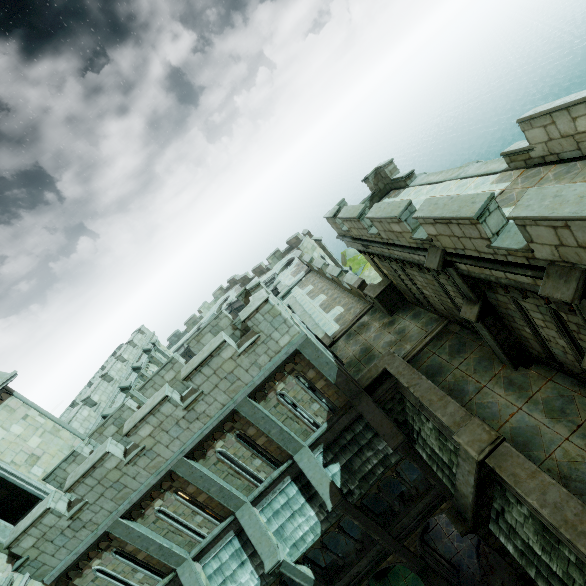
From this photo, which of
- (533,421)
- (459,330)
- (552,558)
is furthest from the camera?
(459,330)

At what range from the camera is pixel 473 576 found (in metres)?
15.1

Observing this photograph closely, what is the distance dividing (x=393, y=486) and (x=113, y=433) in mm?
13247

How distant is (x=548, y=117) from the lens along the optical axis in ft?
23.8

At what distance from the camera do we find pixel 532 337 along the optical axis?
870 cm

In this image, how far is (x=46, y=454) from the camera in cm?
1563

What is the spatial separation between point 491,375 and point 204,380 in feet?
31.7

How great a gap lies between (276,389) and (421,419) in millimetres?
5440

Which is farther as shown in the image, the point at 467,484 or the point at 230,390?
the point at 230,390

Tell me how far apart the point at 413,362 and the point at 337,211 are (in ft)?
24.6

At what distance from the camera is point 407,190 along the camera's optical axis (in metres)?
14.1

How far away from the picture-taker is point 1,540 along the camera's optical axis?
11.6 m

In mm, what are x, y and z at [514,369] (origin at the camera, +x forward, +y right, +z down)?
(9816, 6879, 2370)

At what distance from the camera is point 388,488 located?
50.6 ft

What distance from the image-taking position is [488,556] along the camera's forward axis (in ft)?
49.8

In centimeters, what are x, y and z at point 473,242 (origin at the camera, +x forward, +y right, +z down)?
(703, 403, -113)

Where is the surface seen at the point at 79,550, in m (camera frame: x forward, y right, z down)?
(11.93, -7.73, 9.33)

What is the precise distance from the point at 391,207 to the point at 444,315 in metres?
6.07

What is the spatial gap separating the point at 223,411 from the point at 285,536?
577 centimetres

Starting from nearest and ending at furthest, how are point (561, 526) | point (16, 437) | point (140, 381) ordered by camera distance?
1. point (561, 526)
2. point (16, 437)
3. point (140, 381)

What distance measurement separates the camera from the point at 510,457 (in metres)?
7.70

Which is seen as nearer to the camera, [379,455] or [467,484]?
[467,484]

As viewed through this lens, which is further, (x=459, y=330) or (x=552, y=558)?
(x=459, y=330)
